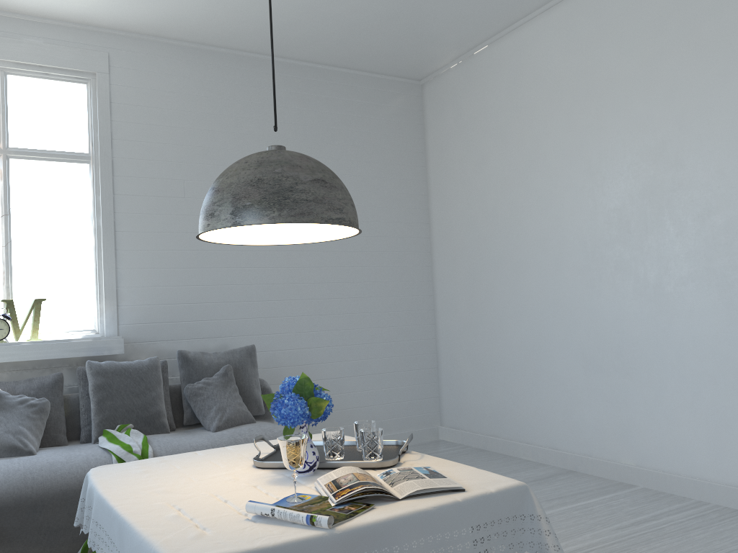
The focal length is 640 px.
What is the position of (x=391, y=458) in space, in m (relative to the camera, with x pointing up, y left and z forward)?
(-0.66, -0.09, 2.48)

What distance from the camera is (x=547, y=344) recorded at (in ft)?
17.0

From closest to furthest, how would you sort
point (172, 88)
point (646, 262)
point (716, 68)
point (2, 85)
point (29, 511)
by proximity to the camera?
1. point (29, 511)
2. point (716, 68)
3. point (646, 262)
4. point (2, 85)
5. point (172, 88)

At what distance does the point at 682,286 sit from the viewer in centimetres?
415

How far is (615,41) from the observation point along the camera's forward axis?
4.56 meters

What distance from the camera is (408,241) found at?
6436 millimetres

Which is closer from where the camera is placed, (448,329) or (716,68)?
(716,68)

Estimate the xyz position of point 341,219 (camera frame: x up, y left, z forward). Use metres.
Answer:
(0.23, 0.09, 2.18)

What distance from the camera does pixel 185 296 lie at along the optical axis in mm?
5298

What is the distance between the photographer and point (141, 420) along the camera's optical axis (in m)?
4.39

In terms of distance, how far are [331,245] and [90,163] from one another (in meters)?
2.17

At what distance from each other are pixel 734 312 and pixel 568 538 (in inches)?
66.7

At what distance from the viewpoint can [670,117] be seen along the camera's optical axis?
13.8 feet

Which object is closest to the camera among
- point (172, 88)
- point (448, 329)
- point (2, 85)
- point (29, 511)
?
point (29, 511)

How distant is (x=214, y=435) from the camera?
4.32 meters

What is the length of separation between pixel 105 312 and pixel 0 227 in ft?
3.16

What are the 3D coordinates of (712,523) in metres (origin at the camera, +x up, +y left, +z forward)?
(-1.34, -1.95, 3.63)

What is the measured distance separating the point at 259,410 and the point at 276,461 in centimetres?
250

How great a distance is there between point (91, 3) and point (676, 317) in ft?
15.4

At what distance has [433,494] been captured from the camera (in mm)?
1976

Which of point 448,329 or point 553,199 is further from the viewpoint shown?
point 448,329

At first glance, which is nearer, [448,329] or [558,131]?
[558,131]

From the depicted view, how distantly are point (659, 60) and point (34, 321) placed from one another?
4.73m
